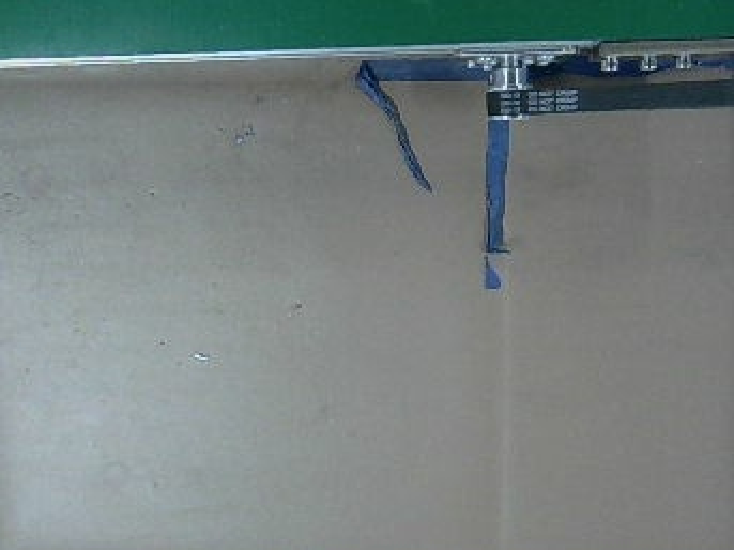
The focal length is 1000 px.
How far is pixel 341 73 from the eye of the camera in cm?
45.9

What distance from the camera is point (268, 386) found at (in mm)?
479

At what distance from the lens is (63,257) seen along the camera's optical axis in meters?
0.478

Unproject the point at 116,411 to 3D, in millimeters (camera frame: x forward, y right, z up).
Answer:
(486, -121, -66)

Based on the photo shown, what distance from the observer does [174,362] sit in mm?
481

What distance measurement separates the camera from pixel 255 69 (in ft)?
1.516

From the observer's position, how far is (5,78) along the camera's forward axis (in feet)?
1.540

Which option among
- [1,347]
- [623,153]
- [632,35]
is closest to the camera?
[632,35]

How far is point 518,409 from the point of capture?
0.473 m

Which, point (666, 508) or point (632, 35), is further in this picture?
point (666, 508)

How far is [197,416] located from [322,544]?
87 mm

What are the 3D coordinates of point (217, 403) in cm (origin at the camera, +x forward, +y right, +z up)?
(48.2, -7.2, -6.2)

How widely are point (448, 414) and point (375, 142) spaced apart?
5.26 inches

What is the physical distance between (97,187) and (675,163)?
0.885ft

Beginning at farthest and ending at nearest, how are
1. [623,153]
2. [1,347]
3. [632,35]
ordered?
[1,347] > [623,153] > [632,35]

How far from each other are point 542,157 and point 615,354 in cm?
9.9

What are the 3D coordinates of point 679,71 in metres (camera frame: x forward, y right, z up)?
(0.391, 0.124, 0.081)

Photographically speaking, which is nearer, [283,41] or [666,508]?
[283,41]

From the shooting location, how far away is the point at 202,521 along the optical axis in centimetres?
49.0

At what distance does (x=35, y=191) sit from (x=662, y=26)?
29.2 centimetres

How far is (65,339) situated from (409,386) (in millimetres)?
167

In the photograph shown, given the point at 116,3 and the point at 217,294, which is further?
the point at 217,294

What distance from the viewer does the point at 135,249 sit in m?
0.476
